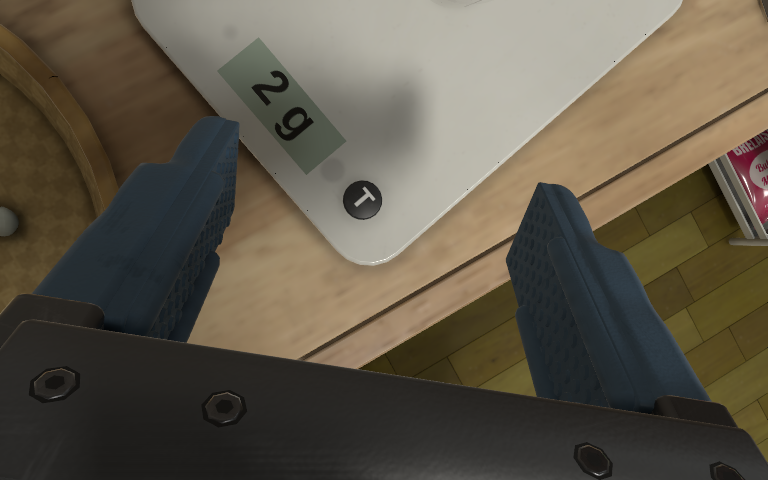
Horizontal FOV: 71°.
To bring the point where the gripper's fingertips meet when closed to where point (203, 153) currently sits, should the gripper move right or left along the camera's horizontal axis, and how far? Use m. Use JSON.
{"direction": "left", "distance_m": 0.040}

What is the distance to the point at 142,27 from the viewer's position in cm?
25.4

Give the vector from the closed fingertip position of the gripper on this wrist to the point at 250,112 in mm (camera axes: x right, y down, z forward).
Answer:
(-59, -44, 89)

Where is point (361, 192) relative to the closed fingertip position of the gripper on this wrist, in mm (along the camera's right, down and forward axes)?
(-10, -9, 93)

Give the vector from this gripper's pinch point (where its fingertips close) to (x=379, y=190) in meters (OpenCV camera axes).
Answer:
(-0.002, -0.010, 0.094)

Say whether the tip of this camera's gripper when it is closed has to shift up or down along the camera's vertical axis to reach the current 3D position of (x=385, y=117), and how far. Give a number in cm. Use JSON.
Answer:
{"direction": "up", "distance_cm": 4.4}

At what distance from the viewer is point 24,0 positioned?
9.76 inches

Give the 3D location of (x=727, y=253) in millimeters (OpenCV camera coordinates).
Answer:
(732, 29, 1158)

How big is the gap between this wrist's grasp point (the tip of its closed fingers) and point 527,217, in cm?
4.1

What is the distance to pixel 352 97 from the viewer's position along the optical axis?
0.248 m

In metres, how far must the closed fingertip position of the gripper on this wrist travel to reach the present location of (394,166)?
0.100

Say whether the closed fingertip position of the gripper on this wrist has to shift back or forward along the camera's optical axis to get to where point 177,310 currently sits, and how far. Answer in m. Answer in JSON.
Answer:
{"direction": "back", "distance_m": 0.042}

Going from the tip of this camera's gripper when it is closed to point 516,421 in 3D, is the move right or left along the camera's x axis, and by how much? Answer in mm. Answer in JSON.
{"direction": "right", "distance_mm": 17}

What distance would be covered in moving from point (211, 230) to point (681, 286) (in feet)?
4.012

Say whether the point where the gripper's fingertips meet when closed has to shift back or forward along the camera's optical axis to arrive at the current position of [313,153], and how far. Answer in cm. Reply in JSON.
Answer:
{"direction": "forward", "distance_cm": 9.2}

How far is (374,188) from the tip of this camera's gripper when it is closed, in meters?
0.094

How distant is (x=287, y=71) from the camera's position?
24.4 centimetres

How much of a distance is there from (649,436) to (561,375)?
0.046 m

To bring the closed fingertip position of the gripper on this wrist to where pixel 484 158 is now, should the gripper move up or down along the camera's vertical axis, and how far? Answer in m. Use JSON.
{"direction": "up", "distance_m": 0.026}
